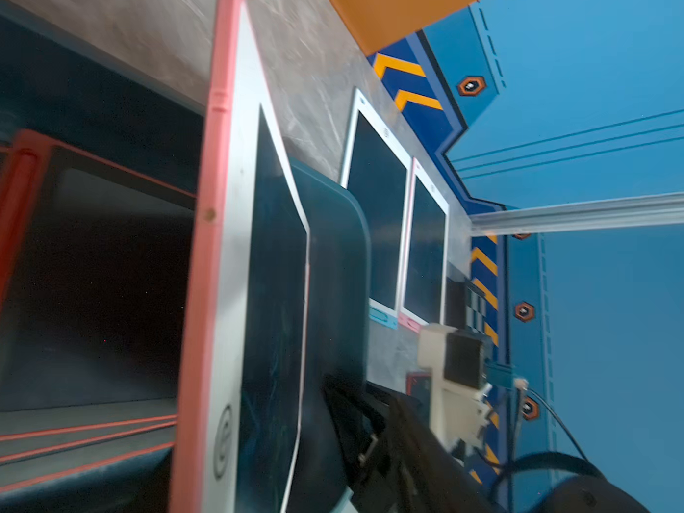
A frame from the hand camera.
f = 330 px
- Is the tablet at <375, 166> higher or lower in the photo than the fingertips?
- higher
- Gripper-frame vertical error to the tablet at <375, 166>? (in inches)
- down by 2.3 in
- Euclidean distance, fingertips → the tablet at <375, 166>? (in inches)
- roughly 16.8 in
